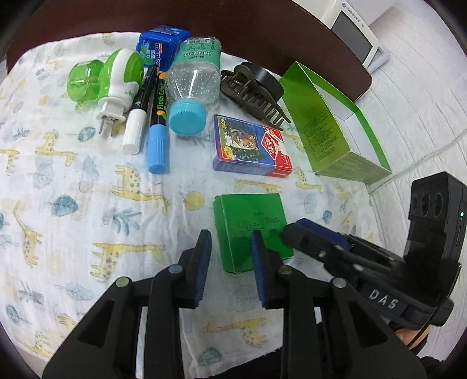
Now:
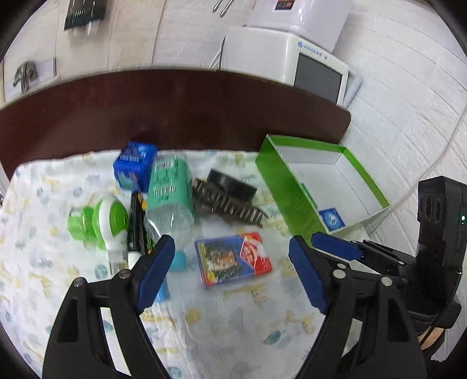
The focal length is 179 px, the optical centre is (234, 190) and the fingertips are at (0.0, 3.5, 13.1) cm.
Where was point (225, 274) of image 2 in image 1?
[244, 155]
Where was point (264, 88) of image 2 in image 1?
[304, 19]
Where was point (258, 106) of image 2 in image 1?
[295, 33]
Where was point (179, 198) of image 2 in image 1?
[213, 62]
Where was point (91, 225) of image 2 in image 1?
[96, 78]
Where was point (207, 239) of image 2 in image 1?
[228, 116]
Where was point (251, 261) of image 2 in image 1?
[272, 153]
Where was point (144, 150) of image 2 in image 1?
[177, 30]
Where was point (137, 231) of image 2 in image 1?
[148, 93]
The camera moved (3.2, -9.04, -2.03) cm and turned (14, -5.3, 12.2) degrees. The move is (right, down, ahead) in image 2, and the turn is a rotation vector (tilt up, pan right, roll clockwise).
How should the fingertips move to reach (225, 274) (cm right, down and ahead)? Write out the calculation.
Match in image 1: (244, 155)
Lens distortion: too large to triangulate
Depth by eye ≈ 18.6 cm
Right of the camera ≈ -1.0 cm
Down from the camera ≈ 9.4 cm
Offset = (right, down, depth) − fingertips = (-1.0, 9.4, 18.6) − (0.0, 3.5, 13.1) = (-1.0, 5.9, 5.5) cm
Between the fingers? no
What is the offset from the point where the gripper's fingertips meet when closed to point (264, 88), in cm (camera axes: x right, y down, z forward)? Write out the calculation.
Match in image 1: (304, 19)
Lens distortion: too large to triangulate
Depth by eye ≈ 25.1 cm
Right of the camera ≈ 4.7 cm
Down from the camera ≈ -16.4 cm
Offset = (right, down, depth) − fingertips = (4.7, -16.4, 25.1) − (0.0, 3.5, 13.1) = (4.7, -19.9, 12.0) cm
Between the fingers? no
